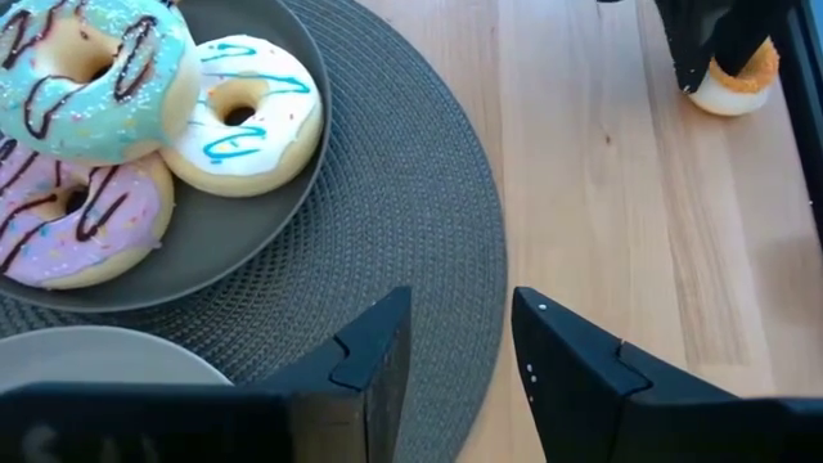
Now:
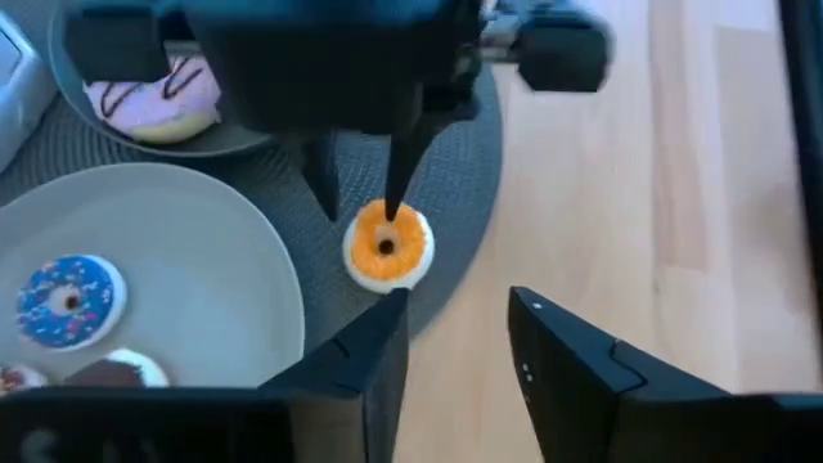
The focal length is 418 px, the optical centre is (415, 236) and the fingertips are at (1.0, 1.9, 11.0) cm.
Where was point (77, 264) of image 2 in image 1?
out of view
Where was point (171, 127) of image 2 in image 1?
[92, 273]
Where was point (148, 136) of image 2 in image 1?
[62, 285]
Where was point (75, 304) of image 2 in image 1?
out of view
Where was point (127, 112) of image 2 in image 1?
[30, 263]
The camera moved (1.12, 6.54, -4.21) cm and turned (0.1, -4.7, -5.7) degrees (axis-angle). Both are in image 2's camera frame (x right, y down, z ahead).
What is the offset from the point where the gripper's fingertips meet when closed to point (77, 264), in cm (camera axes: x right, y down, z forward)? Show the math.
Same point in image 1: out of view, so can't triangulate
Depth by eye ≈ 21.8 cm
Right of the camera ≈ -17.9 cm
Down from the camera ≈ 1.5 cm
Offset = (right, down, depth) - fingertips = (-17.9, 1.5, 21.8) - (1.0, 1.9, 11.0) = (-18.9, -0.4, 10.8) cm
Between the fingers? no
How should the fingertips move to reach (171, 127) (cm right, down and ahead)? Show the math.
Same point in image 1: (92, 273)
Lens distortion: small
With the camera's turn undone = (92, 273) rotated by (-0.1, 4.7, 5.7) degrees = (142, 243)
Parallax in y = 243 - 127 = 116 px
Pixels from centre = 243 - 236 = 7 px
Depth = (focal length · move down - pixels from centre · move ahead) / parallax = (418 · 6.54 - 7 · (-4.21)) / 116 = (2733.72 - (-29.47)) / 116 = 2763.19 / 116 = 23.8 cm
Right of the camera = (x - centre x) · depth / focal length = (171 - 415) · 23.8 / 418 = -13.9 cm
Down from the camera = (y - centre y) · depth / focal length = (127 - 236) · 23.8 / 418 = -6.2 cm
Offset = (right, down, depth) - fingertips = (-13.9, -6.2, 23.8) - (1.0, 1.9, 11.0) = (-14.9, -8.1, 12.8) cm
Between the fingers? no
